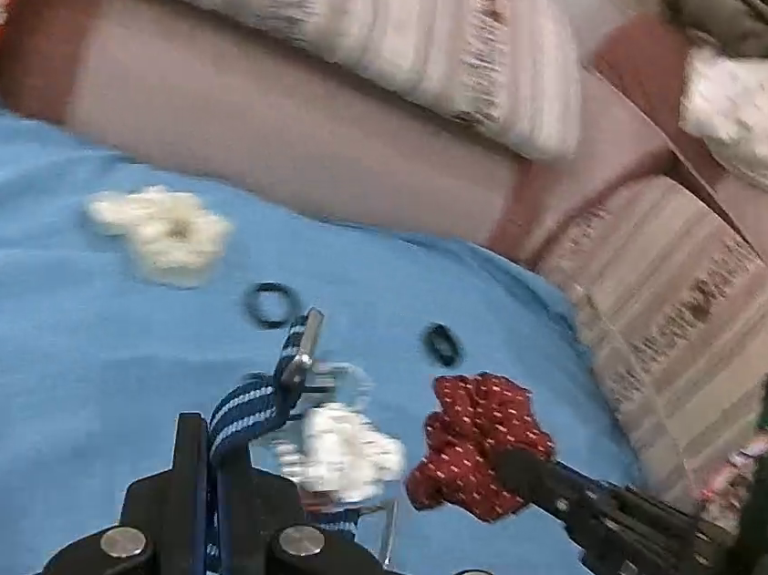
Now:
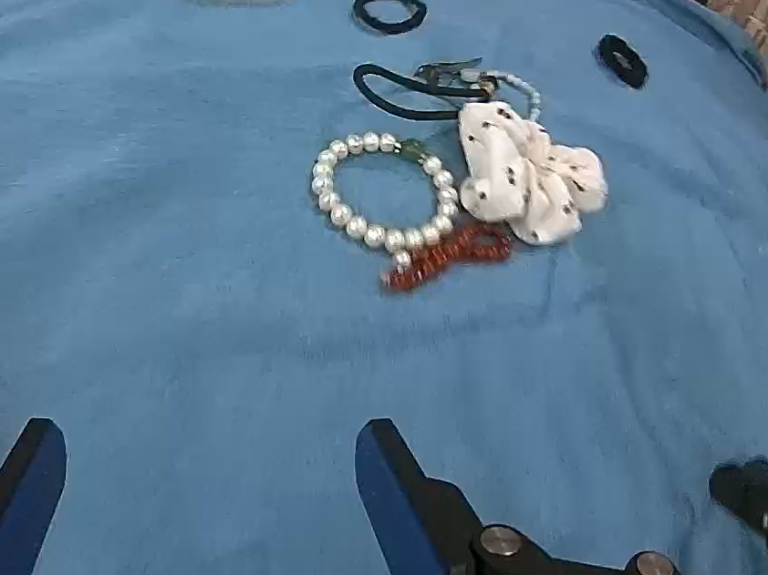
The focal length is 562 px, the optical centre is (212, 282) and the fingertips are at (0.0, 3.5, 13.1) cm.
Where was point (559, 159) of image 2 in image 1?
[372, 444]
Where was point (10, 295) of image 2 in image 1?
[15, 524]
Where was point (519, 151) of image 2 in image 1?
[342, 446]
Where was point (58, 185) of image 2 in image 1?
[41, 444]
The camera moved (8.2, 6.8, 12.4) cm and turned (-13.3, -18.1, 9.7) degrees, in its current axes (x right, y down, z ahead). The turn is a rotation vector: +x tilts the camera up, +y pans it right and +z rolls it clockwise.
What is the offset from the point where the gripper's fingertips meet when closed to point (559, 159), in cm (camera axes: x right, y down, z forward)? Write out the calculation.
Same point in image 1: (372, 444)
Lens distortion: too large to triangulate
Estimated depth: about 24.3 cm
Right of the camera: about 17.8 cm
Down from the camera: about -6.4 cm
From the fingertips = (right, down, depth) - fingertips = (17.8, -6.4, 24.3) - (0.0, 3.5, 13.1) = (17.8, -9.9, 11.2) cm
If I closed now, would that point be between the fingertips? no
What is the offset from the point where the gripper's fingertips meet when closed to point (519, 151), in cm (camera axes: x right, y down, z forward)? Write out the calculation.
Same point in image 1: (342, 446)
Lens distortion: too large to triangulate
Estimated depth: about 23.3 cm
Right of the camera: about 14.6 cm
Down from the camera: about -6.2 cm
From the fingertips = (right, down, depth) - fingertips = (14.6, -6.2, 23.3) - (0.0, 3.5, 13.1) = (14.6, -9.7, 10.2) cm
If I closed now, would that point be between the fingertips? no
